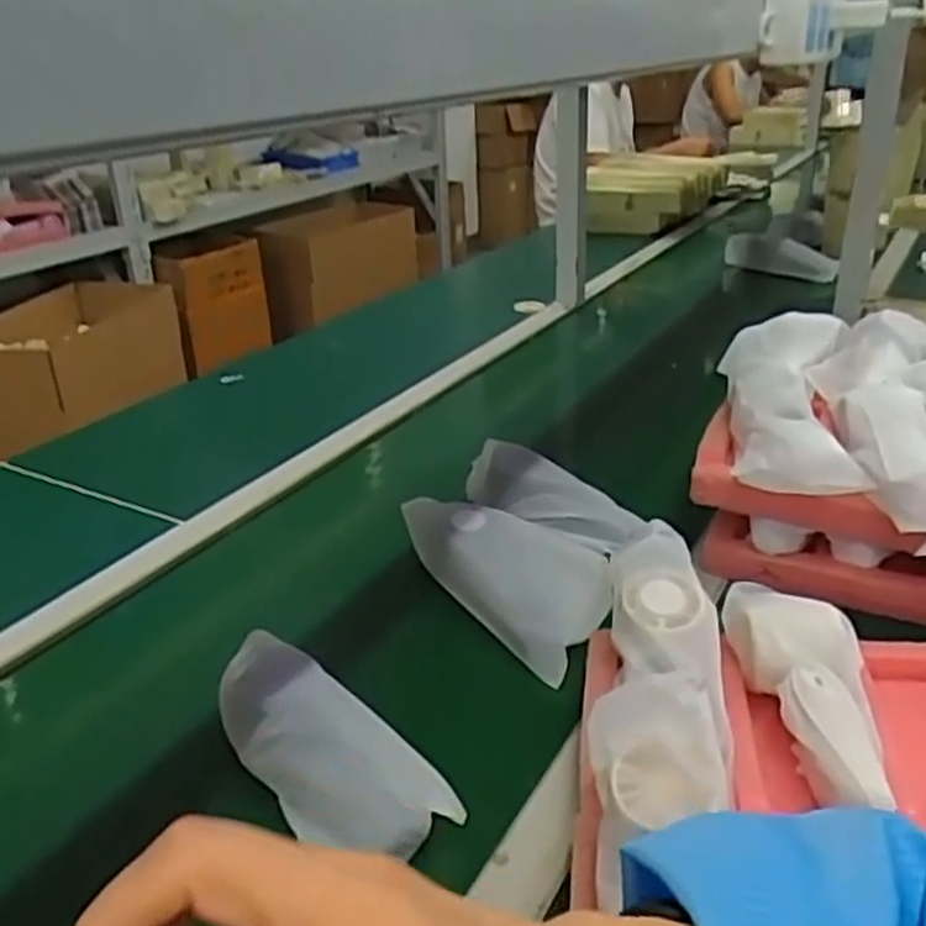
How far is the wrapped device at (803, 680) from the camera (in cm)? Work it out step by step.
Endpoints: (769, 588), (866, 807)
True size ≈ 14.9 cm
Apparent size = √((866 - 769)² + (807 - 588)²) = 240 px
Focal length ≈ 880 px
Depth = focal length × true size / apparent size = 880 × 14.9 / 240 = 54.6 cm
